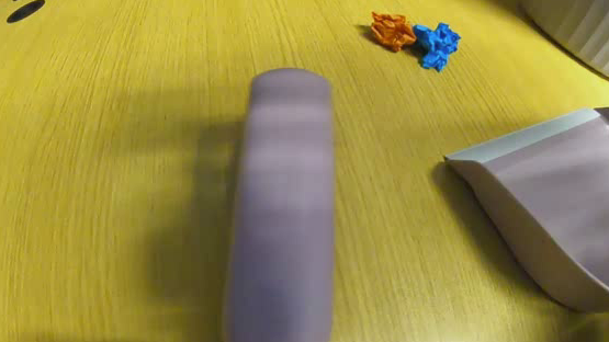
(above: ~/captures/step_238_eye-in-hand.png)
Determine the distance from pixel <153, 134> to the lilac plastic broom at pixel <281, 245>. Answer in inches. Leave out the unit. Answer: 5.0
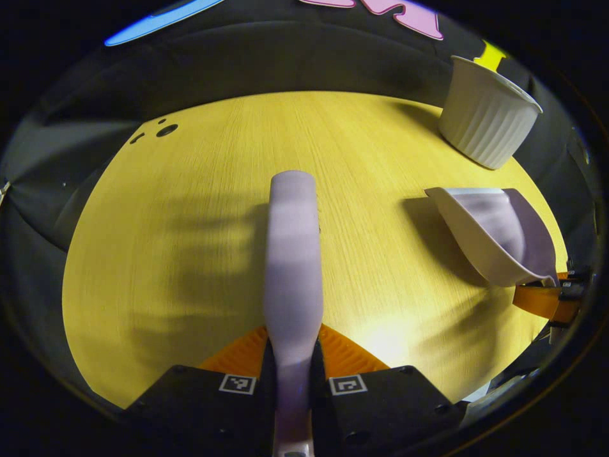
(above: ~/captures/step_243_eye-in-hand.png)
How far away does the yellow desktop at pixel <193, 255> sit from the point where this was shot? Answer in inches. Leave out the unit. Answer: 7.2
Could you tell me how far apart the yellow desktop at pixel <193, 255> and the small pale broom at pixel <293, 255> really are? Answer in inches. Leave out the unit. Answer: 5.0
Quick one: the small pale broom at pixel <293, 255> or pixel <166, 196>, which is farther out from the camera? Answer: pixel <166, 196>
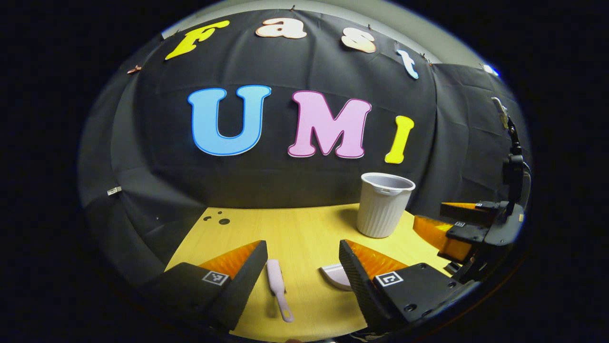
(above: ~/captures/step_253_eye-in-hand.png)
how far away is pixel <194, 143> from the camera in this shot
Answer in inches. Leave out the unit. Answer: 18.4
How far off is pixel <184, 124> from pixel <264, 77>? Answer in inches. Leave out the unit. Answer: 13.9
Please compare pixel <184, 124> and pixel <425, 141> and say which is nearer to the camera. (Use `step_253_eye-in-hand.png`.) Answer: pixel <184, 124>
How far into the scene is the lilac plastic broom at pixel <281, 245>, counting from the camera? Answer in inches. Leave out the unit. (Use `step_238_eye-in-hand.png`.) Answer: 4.3
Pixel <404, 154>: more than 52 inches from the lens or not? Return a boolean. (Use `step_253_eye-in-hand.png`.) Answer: false
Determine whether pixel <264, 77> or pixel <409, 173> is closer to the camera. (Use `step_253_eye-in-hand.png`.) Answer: pixel <264, 77>
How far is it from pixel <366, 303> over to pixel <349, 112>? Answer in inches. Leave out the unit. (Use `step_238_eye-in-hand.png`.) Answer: 5.0
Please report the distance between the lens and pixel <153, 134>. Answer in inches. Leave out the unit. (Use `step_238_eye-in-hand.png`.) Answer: 7.6
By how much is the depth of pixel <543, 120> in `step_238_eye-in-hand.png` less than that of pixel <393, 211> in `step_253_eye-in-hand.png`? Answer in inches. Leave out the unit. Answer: 9.6
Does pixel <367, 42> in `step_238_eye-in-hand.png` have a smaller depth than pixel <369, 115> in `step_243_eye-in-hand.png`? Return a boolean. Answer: true
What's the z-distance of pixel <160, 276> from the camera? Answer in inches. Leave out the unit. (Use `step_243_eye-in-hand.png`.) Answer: 6.7
